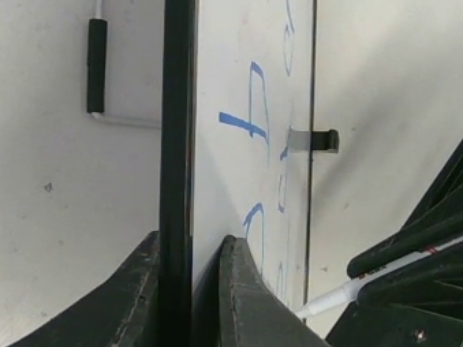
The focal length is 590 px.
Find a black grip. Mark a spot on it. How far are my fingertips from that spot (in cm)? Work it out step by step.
Where the fingertips would meet: at (193, 249), depth ≈ 14.9 cm
Black grip: at (99, 28), depth ≈ 33.5 cm
Ahead = object depth − fingertip depth = 33.5 − 14.9 = 18.6 cm
Right of the fingertips ≈ -6.0 cm
Down from the fingertips ≈ -10.4 cm
Distance = √(ahead² + right² + down²) = √(18.6² + (-6.0)² + (-10.4)²) = 22.1 cm
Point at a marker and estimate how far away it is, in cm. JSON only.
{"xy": [343, 294], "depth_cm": 29.9}
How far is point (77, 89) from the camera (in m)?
0.33
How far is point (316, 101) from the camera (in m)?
0.42
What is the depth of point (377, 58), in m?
0.46
